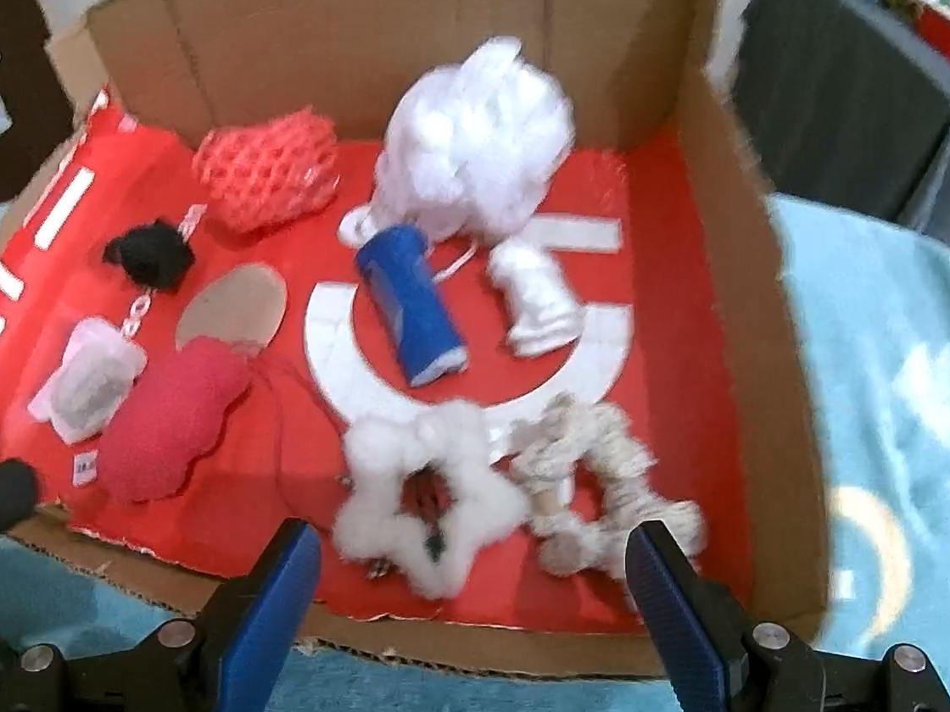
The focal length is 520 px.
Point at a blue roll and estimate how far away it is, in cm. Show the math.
Location: (410, 304)
Edges: (381, 317), (439, 292)
Apparent size = √((439 - 381)² + (317 - 292)²) = 63 px
Actual size ≈ 2.5 cm
Distance = focal length · actual size / apparent size = 520 · 2.5 / 63 = 20.6 cm
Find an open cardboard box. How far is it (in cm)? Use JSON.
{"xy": [770, 325], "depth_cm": 13.5}
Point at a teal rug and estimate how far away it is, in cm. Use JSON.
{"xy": [915, 445], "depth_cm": 17.5}
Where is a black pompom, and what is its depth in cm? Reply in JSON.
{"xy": [148, 254], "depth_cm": 21.3}
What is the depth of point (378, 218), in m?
0.24
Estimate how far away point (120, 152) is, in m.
0.26
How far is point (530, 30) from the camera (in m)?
0.21
